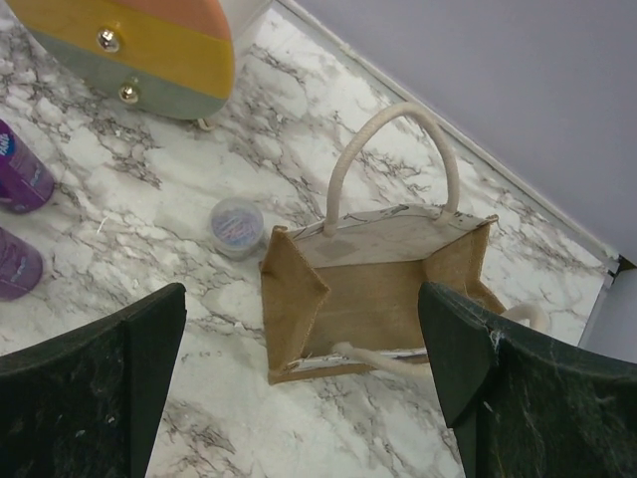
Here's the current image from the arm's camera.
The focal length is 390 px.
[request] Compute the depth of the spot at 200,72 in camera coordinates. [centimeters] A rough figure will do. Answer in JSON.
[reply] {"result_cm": 38}
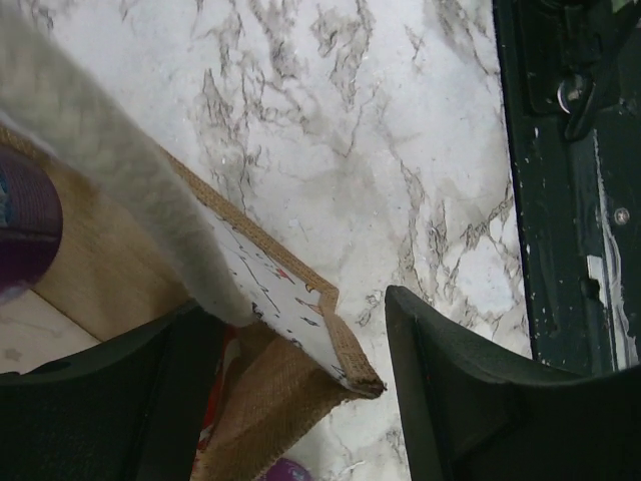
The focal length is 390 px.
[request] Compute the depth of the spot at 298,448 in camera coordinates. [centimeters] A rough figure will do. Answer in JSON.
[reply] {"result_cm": 28}
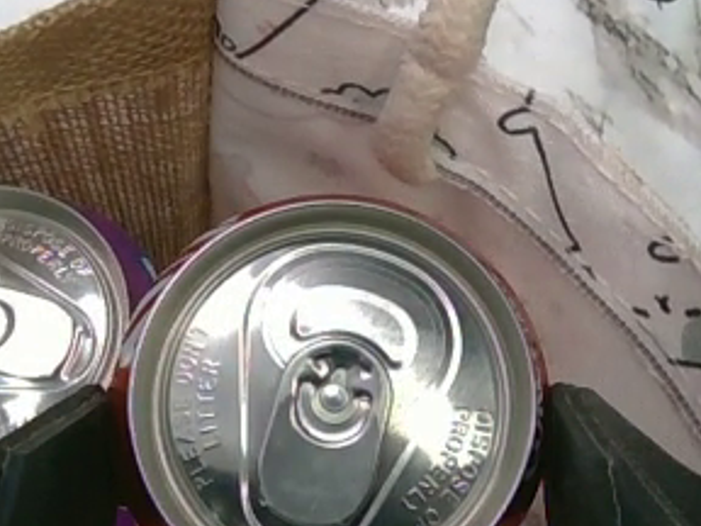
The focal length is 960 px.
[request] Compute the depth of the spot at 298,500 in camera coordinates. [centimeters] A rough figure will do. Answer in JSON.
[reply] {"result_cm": 12}
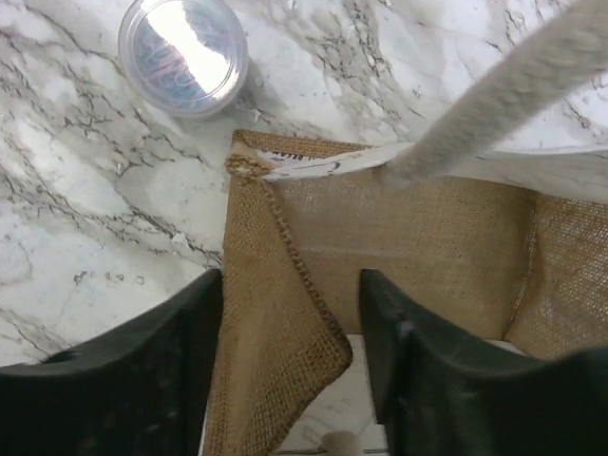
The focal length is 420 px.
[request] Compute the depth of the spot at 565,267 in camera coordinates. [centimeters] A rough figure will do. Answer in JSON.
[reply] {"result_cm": 24}
